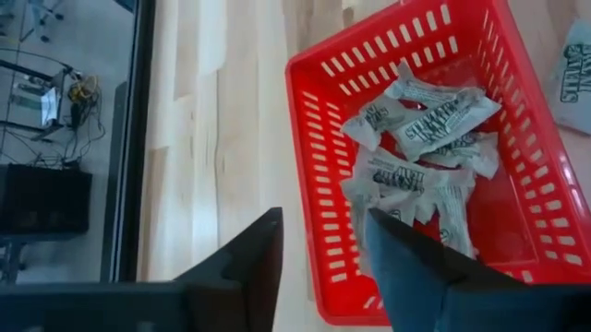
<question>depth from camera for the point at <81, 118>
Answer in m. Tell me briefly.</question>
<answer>Maybe 2.72 m.</answer>
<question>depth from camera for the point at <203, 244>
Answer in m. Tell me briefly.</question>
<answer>Maybe 0.28 m.</answer>
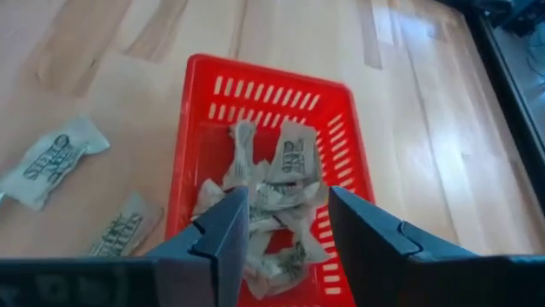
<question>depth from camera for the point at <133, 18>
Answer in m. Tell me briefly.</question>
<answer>Maybe 0.23 m.</answer>
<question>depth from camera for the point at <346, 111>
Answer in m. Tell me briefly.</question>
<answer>Maybe 0.20 m.</answer>
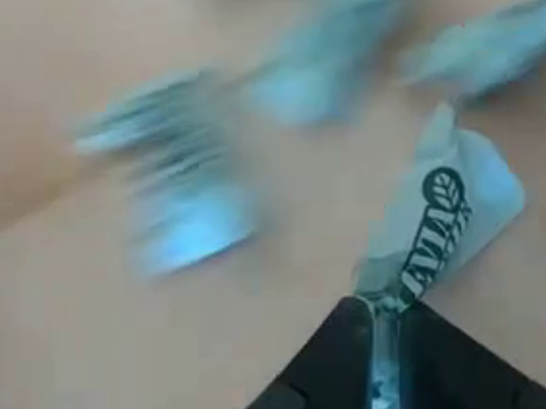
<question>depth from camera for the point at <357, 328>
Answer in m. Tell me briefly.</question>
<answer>Maybe 0.09 m.</answer>
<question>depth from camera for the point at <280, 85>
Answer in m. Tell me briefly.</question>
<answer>Maybe 0.14 m.</answer>
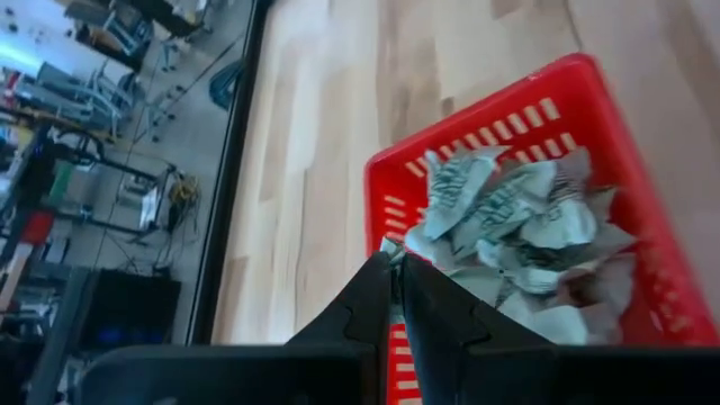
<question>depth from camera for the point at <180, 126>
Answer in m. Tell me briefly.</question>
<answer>Maybe 3.70 m.</answer>
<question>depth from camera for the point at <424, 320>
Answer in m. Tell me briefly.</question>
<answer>Maybe 0.08 m.</answer>
